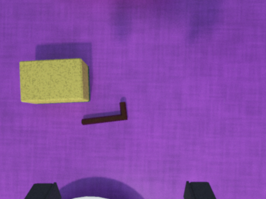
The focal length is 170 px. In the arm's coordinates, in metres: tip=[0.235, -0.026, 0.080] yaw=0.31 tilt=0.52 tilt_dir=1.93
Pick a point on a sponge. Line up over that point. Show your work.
Sponge: pixel (54, 81)
Going straight down, the gripper lands at: (134, 148)
Gap right in the picture ≈ -0.105 m
Gap up in the picture ≈ 0.098 m
Picture right, in the arm's axes = (cos(yaw), sin(yaw)) = (cos(0.31), sin(0.31)) = (0.952, 0.305)
Picture up, in the arm's axes = (-sin(yaw), cos(yaw)) = (-0.305, 0.952)
Move = gap right · picture right + gap up · picture up = -0.105 · (0.952, 0.305) + 0.098 · (-0.305, 0.952) = (-0.130, 0.061) m
Target = tip + move = (0.235, -0.026) + (-0.130, 0.061) = (0.105, 0.035) m
Length of the move = √((-0.130)² + 0.061²) = 0.144 m
Already lined up (within 0.02 m)? 0.144 ≥ 0.02, so no
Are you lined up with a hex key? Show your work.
Hex key: pixel (108, 117)
Going straight down, the gripper lands at: (134, 148)
Gap right in the picture ≈ -0.037 m
Gap up in the picture ≈ 0.048 m
Picture right, in the arm's axes = (cos(yaw), sin(yaw)) = (cos(0.31), sin(0.31)) = (0.952, 0.305)
Picture up, in the arm's axes = (-sin(yaw), cos(yaw)) = (-0.305, 0.952)
Move = gap right · picture right + gap up · picture up = -0.037 · (0.952, 0.305) + 0.048 · (-0.305, 0.952) = (-0.050, 0.034) m
Target = tip + move = (0.235, -0.026) + (-0.050, 0.034) = (0.185, 0.008) m
Length of the move = √((-0.050)² + 0.034²) = 0.060 m
Lined up (within 0.02 m)? 0.060 ≥ 0.02, so no
